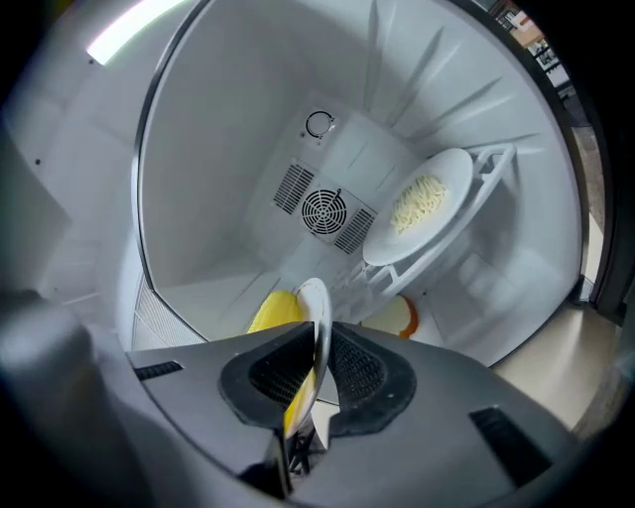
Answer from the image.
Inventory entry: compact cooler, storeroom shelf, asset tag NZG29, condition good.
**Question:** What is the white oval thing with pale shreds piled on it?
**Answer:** It's a plate.

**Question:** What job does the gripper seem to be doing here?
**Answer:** It seems to be putting a plate into a small fridge-like compartment or taking it out.

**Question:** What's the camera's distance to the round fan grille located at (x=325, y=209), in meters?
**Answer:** It's 0.248 m away.

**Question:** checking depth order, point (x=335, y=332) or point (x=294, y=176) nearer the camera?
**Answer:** The nearer one is point (x=335, y=332).

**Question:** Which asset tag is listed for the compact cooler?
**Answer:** The compact cooler's asset tag is NZG29.

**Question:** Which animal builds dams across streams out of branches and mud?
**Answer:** Beavers build dams out of branches and mud.

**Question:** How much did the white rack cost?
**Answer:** Can't tell from the photo.

